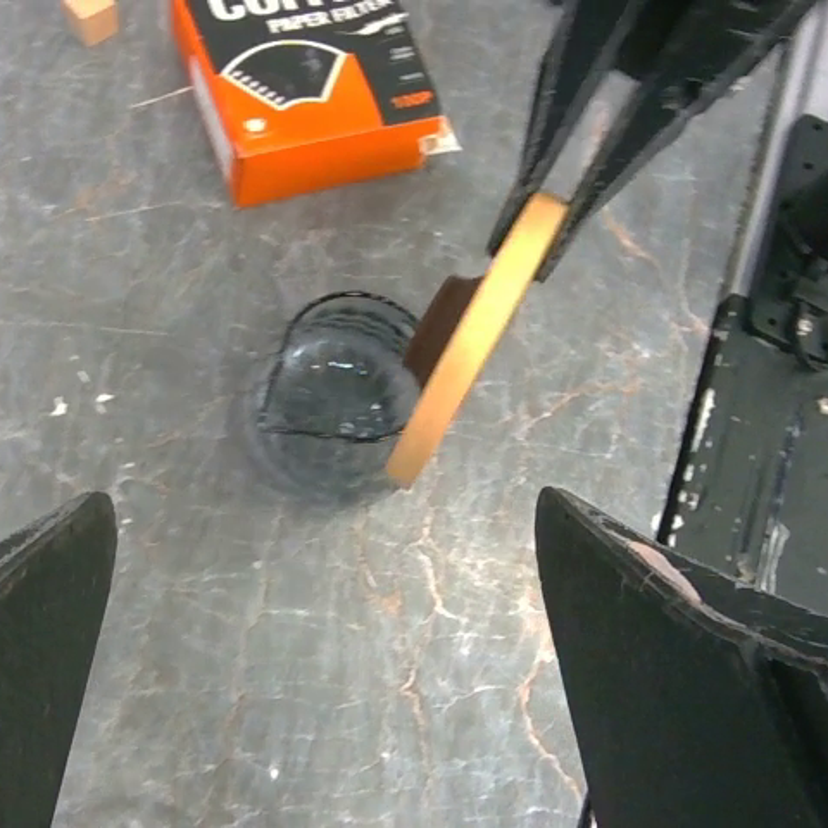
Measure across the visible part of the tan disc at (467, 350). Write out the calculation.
Real span ≈ 10.6 cm
Endpoints: (393, 480), (555, 197)
Span in the image = √((555 − 393)² + (480 − 197)²) = 326 px
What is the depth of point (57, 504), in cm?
40.4
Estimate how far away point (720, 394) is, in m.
0.483
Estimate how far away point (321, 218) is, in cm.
48.1
